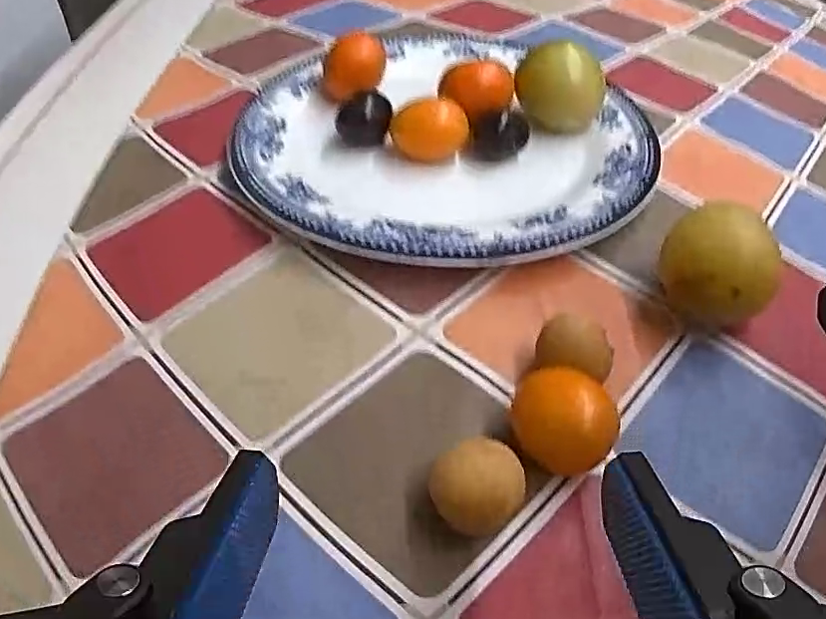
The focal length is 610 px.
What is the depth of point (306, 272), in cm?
24.7
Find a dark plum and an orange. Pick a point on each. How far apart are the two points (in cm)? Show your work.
Dark plum: pixel (366, 116), depth ≈ 28.9 cm
Orange: pixel (565, 418), depth ≈ 17.3 cm
Offset in the image plane ≈ 14.5 cm
Depth offset = 28.9 − 17.3 = 11.6 cm
Straight-line distance = √(offset in the image plane² + depth offset²) = √(14.5² + 11.6²) = 18.6 cm
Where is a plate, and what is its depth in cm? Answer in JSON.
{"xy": [565, 192], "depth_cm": 27.8}
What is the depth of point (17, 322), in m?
0.222
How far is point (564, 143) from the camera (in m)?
0.312
